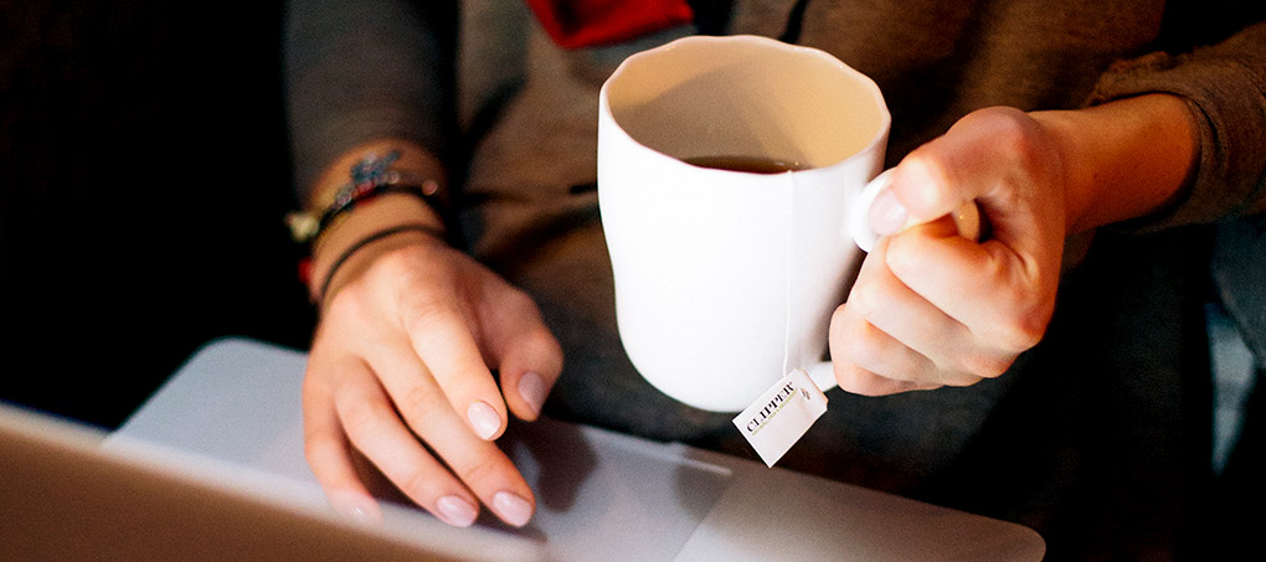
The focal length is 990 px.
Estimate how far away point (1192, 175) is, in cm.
32.0
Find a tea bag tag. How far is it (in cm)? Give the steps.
Pixel: (781, 416)
Endpoints: (752, 446), (813, 382)
Apparent span = sqrt((813 - 752)^2 + (446 - 382)^2) = 88 px
Actual span ≈ 2.4 cm
Depth = focal length * actual span / apparent span = 990 * 2.4 / 88 = 27.0 cm
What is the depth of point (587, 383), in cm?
38.7
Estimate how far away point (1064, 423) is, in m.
0.378
